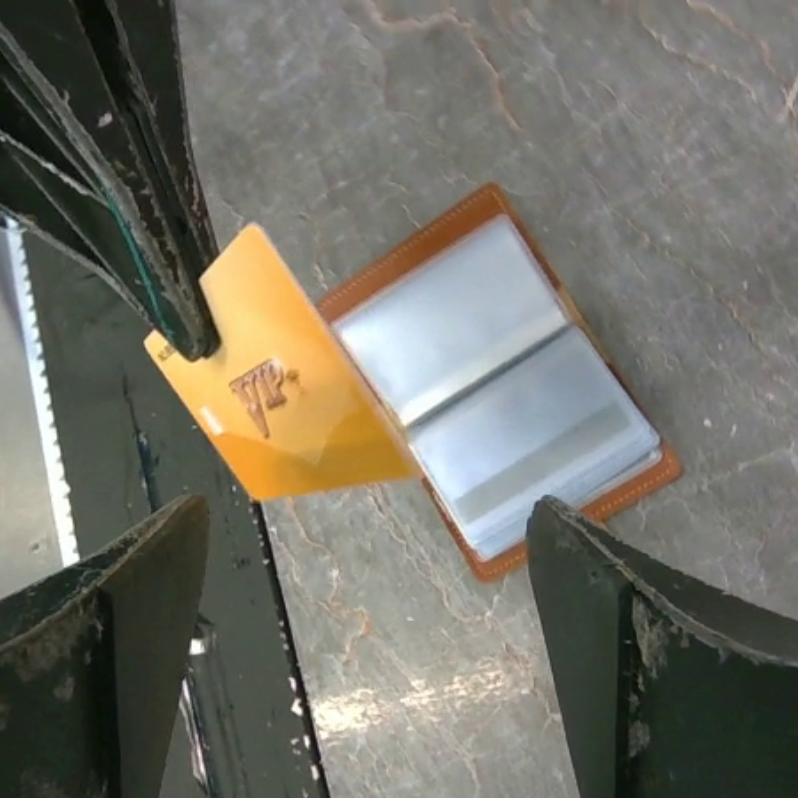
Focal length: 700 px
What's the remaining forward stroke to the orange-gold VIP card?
Along the tool axis, the orange-gold VIP card sits beyond the tool tip by 1.6 centimetres.
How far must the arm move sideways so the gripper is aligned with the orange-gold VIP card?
Seen from the wrist camera, the orange-gold VIP card is offset from the fingertips by 1.7 centimetres to the left.
